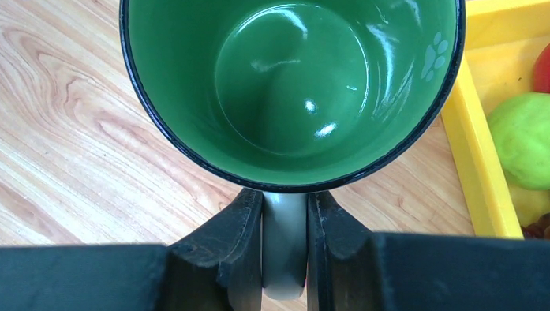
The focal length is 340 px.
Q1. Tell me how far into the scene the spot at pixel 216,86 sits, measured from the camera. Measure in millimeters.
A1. about 150 millimeters

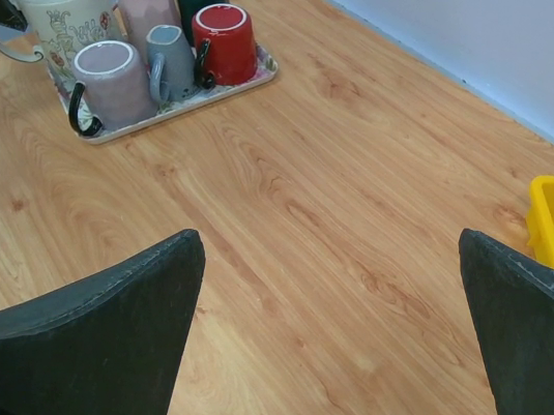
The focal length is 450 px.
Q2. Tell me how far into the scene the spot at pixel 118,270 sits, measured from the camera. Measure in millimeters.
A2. about 113 millimeters

